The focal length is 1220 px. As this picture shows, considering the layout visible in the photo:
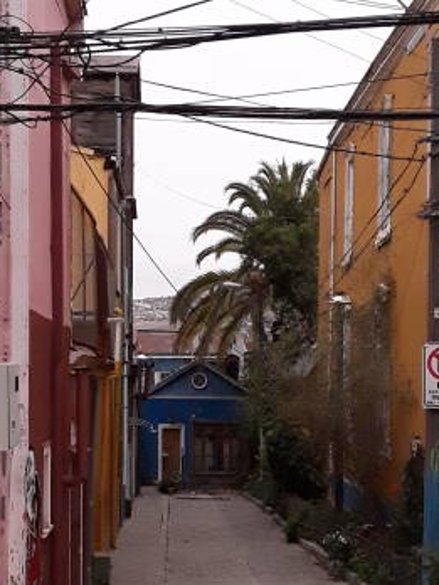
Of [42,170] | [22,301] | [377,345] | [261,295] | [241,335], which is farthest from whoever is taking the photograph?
[241,335]

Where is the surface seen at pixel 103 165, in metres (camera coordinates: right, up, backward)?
(-1.68, 1.83, -17.77)

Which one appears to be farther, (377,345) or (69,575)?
(377,345)

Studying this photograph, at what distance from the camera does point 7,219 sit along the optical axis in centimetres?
881

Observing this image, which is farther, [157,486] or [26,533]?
[157,486]

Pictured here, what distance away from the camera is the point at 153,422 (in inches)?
1553

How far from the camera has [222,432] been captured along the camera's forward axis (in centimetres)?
3974

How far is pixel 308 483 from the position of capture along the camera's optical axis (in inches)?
1040

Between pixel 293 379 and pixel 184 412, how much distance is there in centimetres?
1754

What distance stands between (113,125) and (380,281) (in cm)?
531

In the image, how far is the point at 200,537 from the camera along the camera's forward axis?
77.6 feet

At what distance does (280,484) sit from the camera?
27.6 meters

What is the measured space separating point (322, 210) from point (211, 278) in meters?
6.95

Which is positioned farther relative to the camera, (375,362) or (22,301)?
(375,362)

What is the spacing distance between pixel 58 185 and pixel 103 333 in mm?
5229

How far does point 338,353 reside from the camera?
20.8 metres

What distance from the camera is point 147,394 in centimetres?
3927

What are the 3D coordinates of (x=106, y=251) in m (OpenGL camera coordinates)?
(-1.59, 0.57, -17.24)

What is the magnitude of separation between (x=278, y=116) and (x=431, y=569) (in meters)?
5.59

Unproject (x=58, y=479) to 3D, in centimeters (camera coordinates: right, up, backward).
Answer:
(-153, -178, -1149)

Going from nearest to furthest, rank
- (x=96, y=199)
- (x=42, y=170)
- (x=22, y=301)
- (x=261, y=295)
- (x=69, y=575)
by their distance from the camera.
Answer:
(x=22, y=301)
(x=42, y=170)
(x=69, y=575)
(x=96, y=199)
(x=261, y=295)

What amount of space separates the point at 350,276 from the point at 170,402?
1669cm

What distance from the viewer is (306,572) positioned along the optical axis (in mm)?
18073
